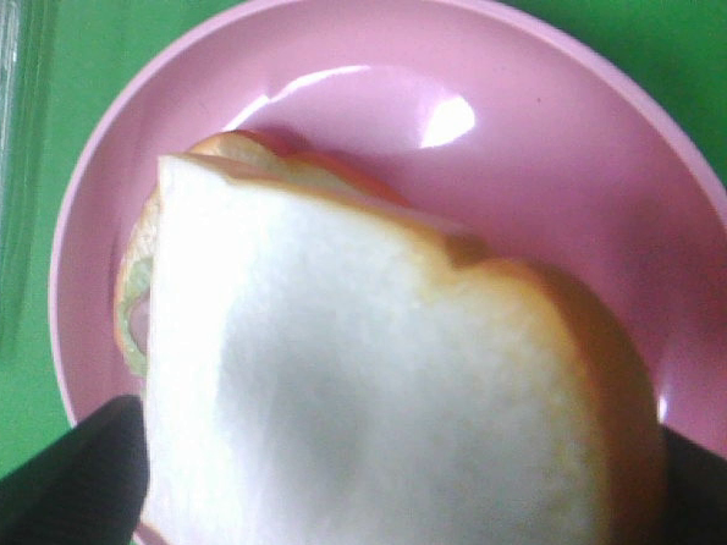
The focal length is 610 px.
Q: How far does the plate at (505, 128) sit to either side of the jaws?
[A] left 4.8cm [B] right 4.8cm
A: [B] right 4.8cm
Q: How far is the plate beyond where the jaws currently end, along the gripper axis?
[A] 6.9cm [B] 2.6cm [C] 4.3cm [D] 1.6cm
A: [A] 6.9cm
